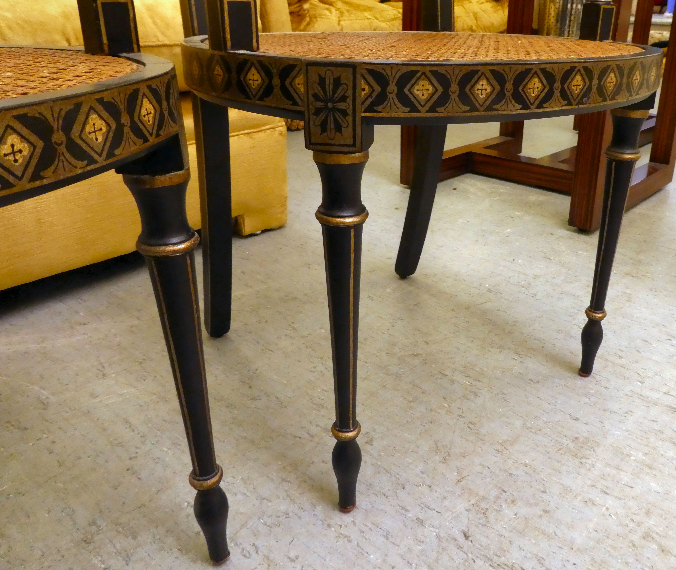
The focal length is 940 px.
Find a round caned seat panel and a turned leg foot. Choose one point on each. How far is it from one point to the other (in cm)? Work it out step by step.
Round caned seat panel: pixel (418, 79), depth ≈ 90.8 cm
Turned leg foot: pixel (182, 330), depth ≈ 91.3 cm
Offset in the image plane ≈ 33.2 cm
Depth offset = 91.3 - 90.8 = 0.5 cm
Straight-line distance = √(offset in the image plane² + depth offset²) = √(33.2² + 0.5²) = 33.2 cm
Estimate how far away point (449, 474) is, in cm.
115.4
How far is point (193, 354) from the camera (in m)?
0.929
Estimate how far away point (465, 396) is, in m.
1.320
